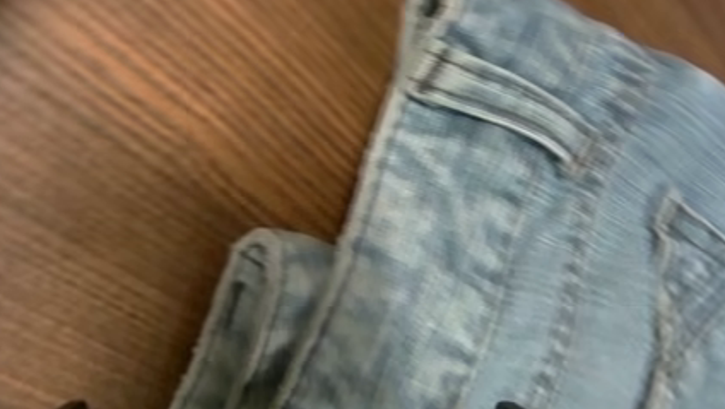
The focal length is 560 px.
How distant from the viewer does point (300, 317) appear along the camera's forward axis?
13.1 cm

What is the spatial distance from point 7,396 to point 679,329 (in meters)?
0.212

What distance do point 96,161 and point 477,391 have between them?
4.66 inches

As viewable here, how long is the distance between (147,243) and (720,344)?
21.1cm

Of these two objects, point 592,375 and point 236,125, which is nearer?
point 236,125

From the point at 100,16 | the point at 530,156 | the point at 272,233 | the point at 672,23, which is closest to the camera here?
the point at 100,16

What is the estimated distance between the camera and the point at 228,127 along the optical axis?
0.413 ft

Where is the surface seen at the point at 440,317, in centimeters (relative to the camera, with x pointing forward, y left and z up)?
(15.3, -2.1, -3.1)

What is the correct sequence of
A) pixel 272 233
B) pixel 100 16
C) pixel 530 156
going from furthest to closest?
pixel 530 156
pixel 272 233
pixel 100 16

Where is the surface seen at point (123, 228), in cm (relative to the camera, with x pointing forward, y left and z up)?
(11.6, 5.2, -0.5)

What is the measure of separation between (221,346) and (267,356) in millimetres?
11

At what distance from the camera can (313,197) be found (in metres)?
0.138

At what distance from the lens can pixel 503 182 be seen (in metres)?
0.162

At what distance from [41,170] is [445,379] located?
0.114 metres

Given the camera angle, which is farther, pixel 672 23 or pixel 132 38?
pixel 672 23

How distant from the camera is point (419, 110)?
0.148m

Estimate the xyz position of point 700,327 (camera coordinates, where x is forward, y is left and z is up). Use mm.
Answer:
(213, -121, -45)

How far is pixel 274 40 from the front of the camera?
0.129 m

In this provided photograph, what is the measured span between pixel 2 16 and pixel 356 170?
0.085 metres

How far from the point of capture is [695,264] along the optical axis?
0.209 meters

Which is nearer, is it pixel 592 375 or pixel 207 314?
pixel 207 314

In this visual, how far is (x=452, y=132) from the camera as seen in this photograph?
0.153 metres

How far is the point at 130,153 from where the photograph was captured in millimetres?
116
